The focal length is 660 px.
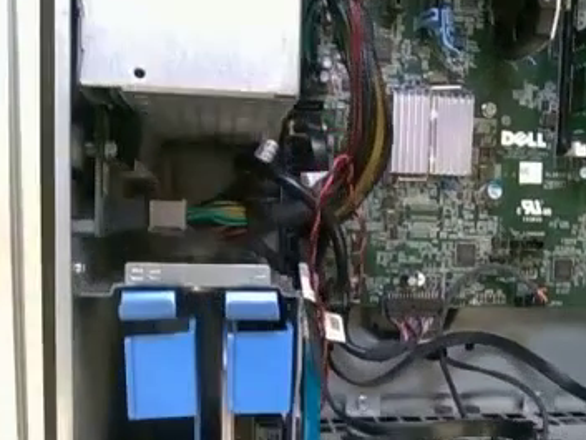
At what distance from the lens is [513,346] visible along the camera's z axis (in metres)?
0.37

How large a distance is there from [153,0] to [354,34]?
0.349 feet

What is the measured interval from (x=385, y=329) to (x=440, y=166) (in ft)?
0.30

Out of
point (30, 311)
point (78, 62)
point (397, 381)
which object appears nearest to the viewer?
point (78, 62)

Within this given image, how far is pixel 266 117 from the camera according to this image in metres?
0.24

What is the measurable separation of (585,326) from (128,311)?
11.46 inches

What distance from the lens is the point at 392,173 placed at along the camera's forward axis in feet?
1.14

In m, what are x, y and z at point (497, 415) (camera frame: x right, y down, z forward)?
(0.114, 0.109, 0.355)

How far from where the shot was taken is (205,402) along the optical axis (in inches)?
8.77

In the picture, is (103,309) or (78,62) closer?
(78,62)

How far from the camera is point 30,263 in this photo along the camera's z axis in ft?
1.12

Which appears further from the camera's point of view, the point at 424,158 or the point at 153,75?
the point at 424,158

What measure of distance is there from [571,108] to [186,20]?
241 millimetres

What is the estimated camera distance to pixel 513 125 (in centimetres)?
35.8

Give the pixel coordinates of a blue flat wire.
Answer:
(309, 414)

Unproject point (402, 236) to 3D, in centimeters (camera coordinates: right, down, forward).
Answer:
(5.9, 0.9, 35.0)

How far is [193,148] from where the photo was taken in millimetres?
329

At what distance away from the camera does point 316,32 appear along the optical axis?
0.33m
